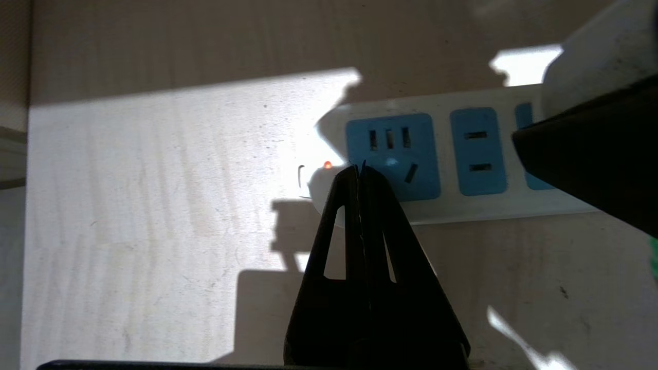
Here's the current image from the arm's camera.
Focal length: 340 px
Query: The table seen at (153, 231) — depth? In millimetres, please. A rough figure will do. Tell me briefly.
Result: 172mm or so.
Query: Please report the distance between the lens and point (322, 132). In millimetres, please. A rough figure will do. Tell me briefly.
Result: Depth: 136mm.
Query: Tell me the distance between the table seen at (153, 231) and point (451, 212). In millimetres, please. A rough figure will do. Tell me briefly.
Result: About 144mm apart.
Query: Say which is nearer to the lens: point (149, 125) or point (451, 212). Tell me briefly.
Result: Point (451, 212).
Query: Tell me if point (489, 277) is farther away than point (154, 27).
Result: no
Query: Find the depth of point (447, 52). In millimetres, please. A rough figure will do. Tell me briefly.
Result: It's 165mm away.
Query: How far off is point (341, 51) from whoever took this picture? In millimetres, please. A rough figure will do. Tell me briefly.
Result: Approximately 171mm.
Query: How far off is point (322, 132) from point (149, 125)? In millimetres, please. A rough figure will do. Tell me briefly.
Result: 103mm
